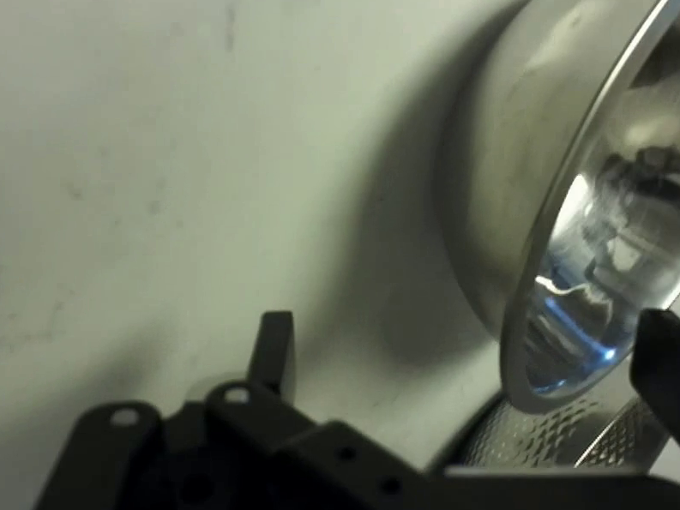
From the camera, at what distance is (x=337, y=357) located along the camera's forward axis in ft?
0.877

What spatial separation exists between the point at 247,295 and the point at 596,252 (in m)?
0.176

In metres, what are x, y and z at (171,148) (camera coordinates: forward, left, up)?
(0.171, 0.045, 0.028)

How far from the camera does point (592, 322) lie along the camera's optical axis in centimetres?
29.0

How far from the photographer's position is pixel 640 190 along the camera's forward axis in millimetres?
298

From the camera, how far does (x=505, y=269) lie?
0.617 ft

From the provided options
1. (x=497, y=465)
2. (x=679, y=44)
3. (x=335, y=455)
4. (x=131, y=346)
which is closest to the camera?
(x=335, y=455)

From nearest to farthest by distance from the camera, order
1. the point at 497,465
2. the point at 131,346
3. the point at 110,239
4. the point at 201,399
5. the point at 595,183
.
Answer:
the point at 110,239 → the point at 131,346 → the point at 201,399 → the point at 595,183 → the point at 497,465

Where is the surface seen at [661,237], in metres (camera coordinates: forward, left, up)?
(0.299, -0.154, 0.009)

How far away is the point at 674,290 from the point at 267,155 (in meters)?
0.214

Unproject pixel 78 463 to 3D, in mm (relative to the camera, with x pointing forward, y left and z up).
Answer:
(96, 40, -32)

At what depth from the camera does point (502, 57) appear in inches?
8.13

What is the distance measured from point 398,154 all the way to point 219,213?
7.4 centimetres

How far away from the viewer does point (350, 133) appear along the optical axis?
21.1 cm

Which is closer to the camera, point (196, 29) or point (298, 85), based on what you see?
point (196, 29)

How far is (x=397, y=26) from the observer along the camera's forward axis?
203mm

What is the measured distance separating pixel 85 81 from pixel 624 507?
5.48 inches

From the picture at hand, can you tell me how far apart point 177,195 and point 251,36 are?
0.048 m

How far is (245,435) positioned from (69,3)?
10.1cm

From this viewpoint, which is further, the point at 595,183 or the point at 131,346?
the point at 595,183

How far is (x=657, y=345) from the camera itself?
0.148 metres

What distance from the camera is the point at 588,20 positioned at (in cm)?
18.0
